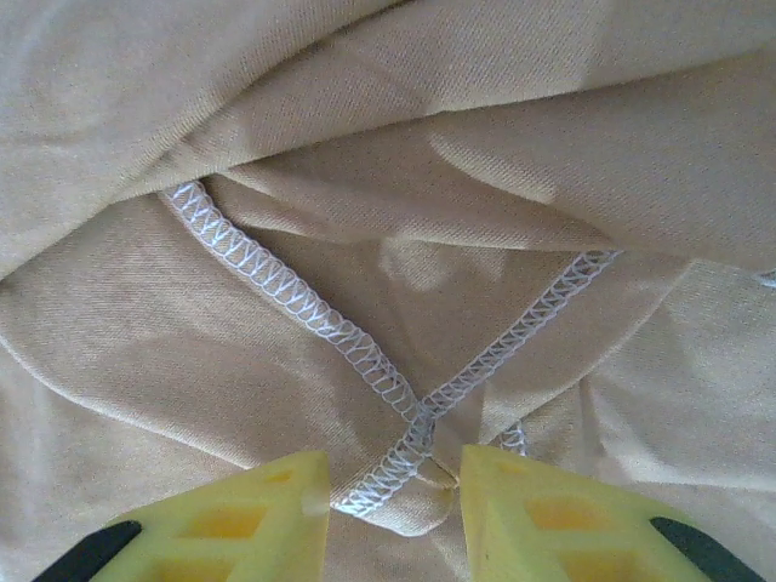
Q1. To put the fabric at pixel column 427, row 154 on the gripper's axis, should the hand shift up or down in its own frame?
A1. up

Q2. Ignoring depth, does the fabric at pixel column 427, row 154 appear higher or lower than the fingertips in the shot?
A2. higher

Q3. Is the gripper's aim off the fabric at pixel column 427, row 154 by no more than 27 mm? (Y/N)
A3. N

